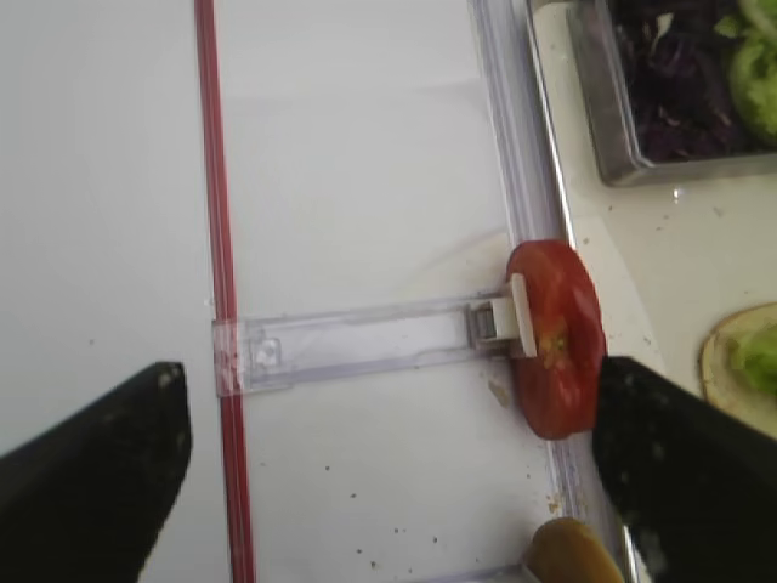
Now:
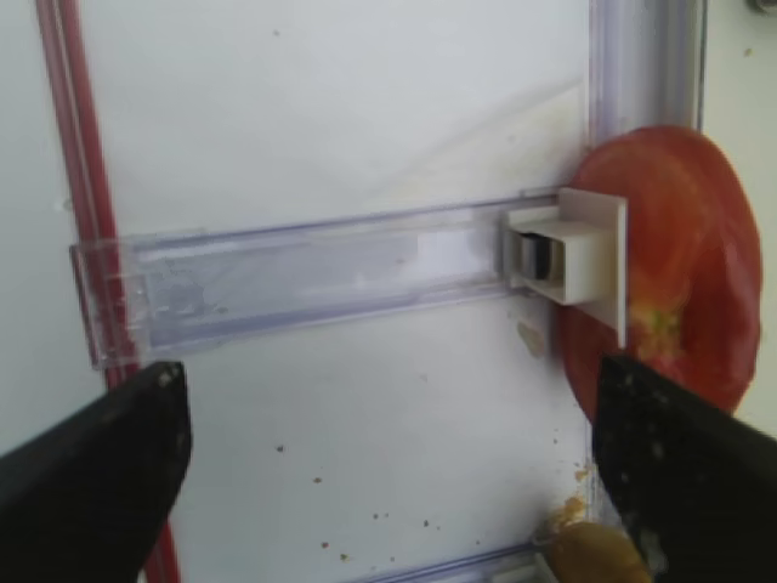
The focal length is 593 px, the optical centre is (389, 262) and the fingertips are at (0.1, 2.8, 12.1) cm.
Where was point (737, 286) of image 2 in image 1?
[585, 311]
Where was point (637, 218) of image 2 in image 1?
[530, 285]
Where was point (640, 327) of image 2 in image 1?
[543, 350]
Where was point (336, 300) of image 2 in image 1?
[366, 358]
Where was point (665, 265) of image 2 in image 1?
[544, 306]
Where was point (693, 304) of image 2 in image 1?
[568, 329]
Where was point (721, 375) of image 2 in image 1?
[590, 367]
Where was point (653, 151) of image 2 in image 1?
[532, 247]
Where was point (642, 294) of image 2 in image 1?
[542, 330]
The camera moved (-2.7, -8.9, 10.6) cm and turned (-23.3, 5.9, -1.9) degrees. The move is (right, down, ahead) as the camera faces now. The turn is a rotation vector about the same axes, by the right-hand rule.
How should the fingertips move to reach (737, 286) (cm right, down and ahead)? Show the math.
Same point in image 1: (585, 311)
Lens distortion: small
With the camera's turn undone = (585, 311) rotated by (23.3, -5.9, 1.9) degrees = (529, 71)
Shift in y = 71 - 286 = -215 px
Pixels from centre = 71 - 262 = -191 px
Depth = (focal length * move down - pixels from centre * move ahead) / shift = (593 * (-8.9) - (-191) * 10.6) / (-215) = (-5277.7 - (-2024.6)) / (-215) = -3253.1 / (-215) = 15.1 cm
Right of the camera = (x - centre x) * depth / focal length = (737 - 389) * 15.1 / 593 = 8.9 cm
Down from the camera = (y - centre y) * depth / focal length = (286 - 262) * 15.1 / 593 = 0.6 cm
From the fingertips = (right, down, depth) - fingertips = (8.9, 0.6, 15.1) - (0.1, 2.8, 12.1) = (8.8, -2.2, 3.0) cm
Between the fingers? no
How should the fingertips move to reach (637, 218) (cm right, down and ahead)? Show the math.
Same point in image 1: (530, 285)
Lens distortion: small
With the camera's turn undone = (530, 285) rotated by (23.3, -5.9, 1.9) degrees = (477, 39)
Shift in y = 39 - 218 = -179 px
Pixels from centre = 39 - 262 = -223 px
Depth = (focal length * move down - pixels from centre * move ahead) / shift = (593 * (-8.9) - (-223) * 10.6) / (-179) = (-5277.7 - (-2363.8)) / (-179) = -2913.9 / (-179) = 16.3 cm
Right of the camera = (x - centre x) * depth / focal length = (637 - 389) * 16.3 / 593 = 6.8 cm
Down from the camera = (y - centre y) * depth / focal length = (218 - 262) * 16.3 / 593 = -1.2 cm
From the fingertips = (right, down, depth) - fingertips = (6.8, -1.2, 16.3) - (0.1, 2.8, 12.1) = (6.7, -4.0, 4.2) cm
Between the fingers? no
